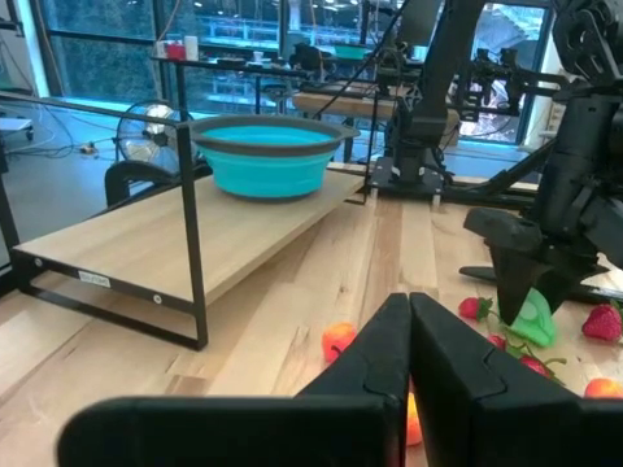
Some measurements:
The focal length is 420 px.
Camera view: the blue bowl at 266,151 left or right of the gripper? left
